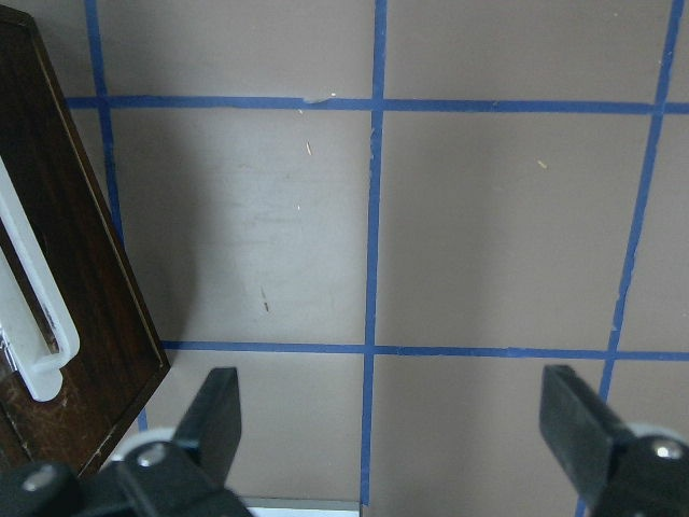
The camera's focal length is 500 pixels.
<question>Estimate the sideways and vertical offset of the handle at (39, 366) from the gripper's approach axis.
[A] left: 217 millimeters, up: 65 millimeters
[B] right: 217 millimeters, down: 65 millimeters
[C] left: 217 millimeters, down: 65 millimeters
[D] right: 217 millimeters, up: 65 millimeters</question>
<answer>C</answer>
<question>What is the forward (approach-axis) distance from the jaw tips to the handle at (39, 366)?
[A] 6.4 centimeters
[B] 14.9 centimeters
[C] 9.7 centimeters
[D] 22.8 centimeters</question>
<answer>B</answer>
